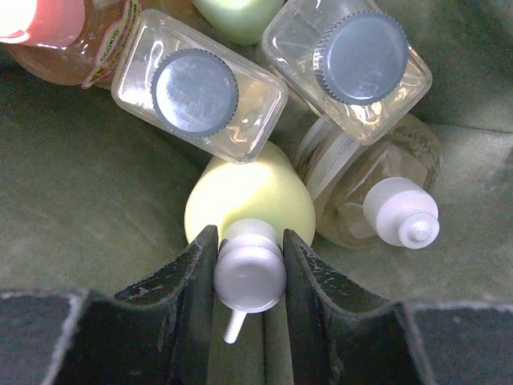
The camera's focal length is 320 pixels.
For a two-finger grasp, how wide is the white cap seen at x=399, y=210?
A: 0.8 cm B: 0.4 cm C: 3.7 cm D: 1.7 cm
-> C
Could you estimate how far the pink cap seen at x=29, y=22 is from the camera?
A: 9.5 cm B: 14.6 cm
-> A
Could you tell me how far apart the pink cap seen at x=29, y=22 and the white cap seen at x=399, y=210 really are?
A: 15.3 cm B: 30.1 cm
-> A
